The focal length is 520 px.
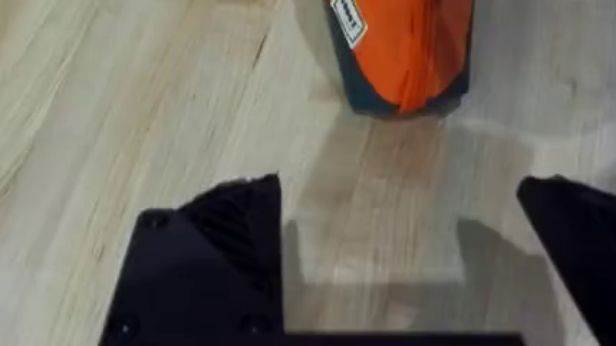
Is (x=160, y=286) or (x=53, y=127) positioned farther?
(x=53, y=127)

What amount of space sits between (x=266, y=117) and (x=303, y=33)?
69 millimetres

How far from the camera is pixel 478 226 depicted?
324mm

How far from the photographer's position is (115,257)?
0.335 metres

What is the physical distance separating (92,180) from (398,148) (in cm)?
20.7

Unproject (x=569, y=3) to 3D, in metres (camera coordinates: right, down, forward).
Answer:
(0.180, -0.117, 0.365)

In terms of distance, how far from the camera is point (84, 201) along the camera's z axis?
0.347 metres

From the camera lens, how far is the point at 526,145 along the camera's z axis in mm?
337

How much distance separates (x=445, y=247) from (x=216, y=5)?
23.8 centimetres

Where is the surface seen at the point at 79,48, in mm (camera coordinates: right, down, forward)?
(-173, -94, 384)

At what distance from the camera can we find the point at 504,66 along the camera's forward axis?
0.354 meters

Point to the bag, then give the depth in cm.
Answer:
[388, 16], 28.4 cm

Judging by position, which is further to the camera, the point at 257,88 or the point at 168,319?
the point at 257,88

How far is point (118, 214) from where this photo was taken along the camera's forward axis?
0.343 m

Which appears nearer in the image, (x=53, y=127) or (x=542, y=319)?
(x=542, y=319)

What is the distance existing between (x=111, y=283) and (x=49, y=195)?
7.8 cm

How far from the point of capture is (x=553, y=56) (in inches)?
13.93

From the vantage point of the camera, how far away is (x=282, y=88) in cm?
36.2
